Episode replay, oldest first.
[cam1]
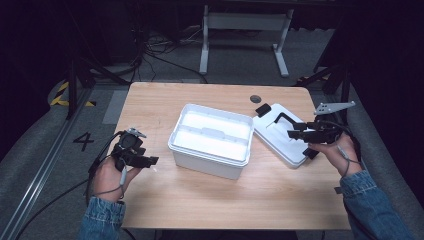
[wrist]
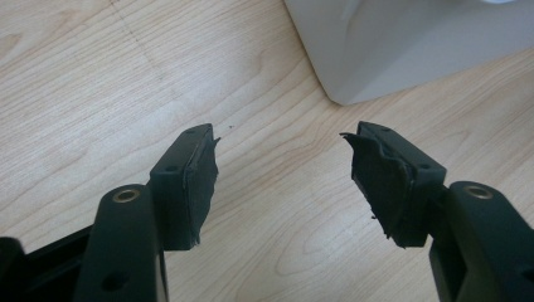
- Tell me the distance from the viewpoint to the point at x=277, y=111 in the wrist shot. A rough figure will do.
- 0.20 m
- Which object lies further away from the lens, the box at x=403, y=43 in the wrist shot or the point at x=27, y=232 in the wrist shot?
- the point at x=27, y=232 in the wrist shot
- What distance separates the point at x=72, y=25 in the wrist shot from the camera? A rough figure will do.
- 0.20 m
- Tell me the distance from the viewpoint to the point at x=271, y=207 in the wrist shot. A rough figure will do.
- 0.19 m
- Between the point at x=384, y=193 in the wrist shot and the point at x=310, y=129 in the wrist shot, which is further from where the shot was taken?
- the point at x=310, y=129 in the wrist shot
